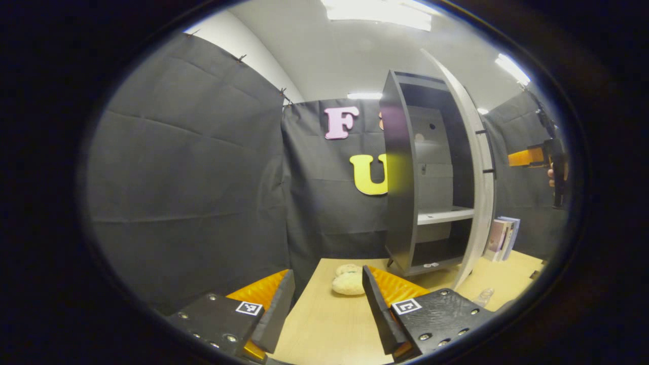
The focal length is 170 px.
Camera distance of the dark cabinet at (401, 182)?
Approximately 57.5 cm.
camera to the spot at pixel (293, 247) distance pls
Roughly 106.0 cm from the viewpoint.
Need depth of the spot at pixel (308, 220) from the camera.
The camera is 106.6 cm from the spot at pixel (308, 220).
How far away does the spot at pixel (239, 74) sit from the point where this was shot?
The camera is 69.8 cm from the spot at pixel (239, 74).
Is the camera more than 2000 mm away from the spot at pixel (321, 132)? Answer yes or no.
No
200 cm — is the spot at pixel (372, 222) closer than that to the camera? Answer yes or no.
Yes
